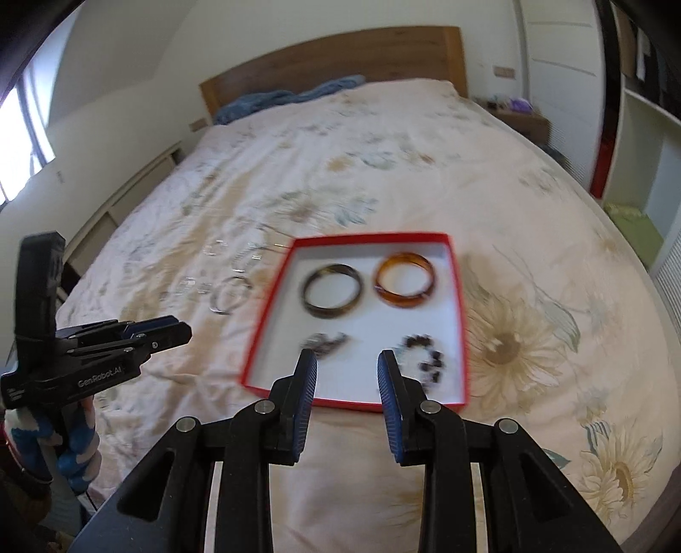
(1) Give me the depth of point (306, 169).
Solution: approx. 0.59 meters
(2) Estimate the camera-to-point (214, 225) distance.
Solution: approx. 0.50 meters
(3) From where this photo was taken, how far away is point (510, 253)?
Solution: approx. 0.29 meters
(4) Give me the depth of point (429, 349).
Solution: approx. 0.25 meters
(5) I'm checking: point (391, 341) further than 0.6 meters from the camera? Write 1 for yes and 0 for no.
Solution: 0
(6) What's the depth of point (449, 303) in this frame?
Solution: approx. 0.28 meters
